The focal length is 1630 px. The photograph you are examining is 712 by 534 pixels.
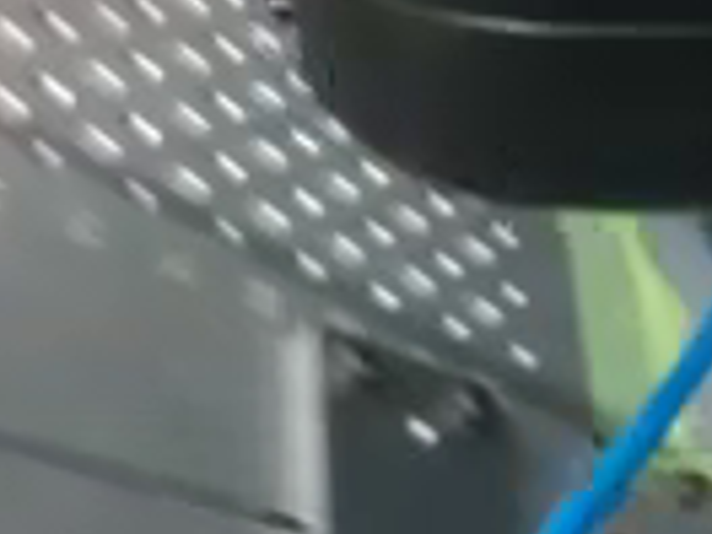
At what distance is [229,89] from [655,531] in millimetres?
145

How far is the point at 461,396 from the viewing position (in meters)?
0.36

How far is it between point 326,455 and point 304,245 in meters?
0.06

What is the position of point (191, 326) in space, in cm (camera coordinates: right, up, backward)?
(-3.3, -1.2, -34.1)

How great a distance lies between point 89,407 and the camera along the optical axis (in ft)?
1.02

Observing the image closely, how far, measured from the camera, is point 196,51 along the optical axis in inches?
15.61

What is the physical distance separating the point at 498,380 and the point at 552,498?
3.2 cm

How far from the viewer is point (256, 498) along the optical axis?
12.66 inches

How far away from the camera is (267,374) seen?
34.4 centimetres

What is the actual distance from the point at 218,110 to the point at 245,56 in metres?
0.02

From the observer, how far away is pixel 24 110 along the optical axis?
351mm

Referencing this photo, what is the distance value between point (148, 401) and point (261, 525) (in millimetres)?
32

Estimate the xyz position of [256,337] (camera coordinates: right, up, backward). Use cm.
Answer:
(-2.0, -1.5, -34.9)

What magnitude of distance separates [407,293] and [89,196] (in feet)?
0.26

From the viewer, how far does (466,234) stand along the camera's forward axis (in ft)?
1.36

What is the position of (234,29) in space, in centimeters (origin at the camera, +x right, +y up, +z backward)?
(-2.9, 5.7, -41.0)

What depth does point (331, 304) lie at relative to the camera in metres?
0.37

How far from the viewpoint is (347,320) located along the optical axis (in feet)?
1.21
